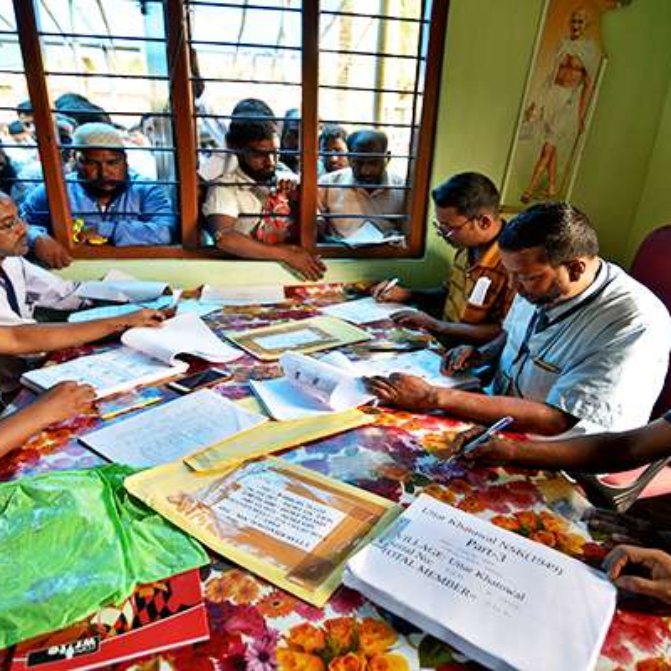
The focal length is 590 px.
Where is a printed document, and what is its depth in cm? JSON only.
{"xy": [171, 430], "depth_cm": 106.5}
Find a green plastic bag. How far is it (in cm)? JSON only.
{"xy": [59, 554], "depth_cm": 74.2}
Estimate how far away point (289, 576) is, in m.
0.768
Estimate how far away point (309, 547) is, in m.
0.809
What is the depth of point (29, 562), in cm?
73.0
